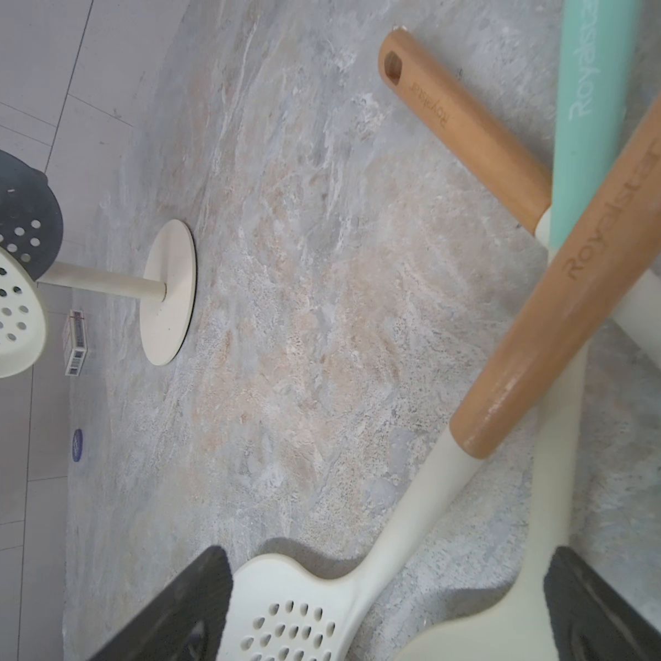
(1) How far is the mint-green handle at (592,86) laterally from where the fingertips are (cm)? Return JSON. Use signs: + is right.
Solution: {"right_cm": 6.0}
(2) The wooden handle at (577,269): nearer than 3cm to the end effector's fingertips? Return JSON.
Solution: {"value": false}
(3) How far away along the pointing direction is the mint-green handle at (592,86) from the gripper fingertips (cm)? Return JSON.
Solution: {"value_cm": 6.8}
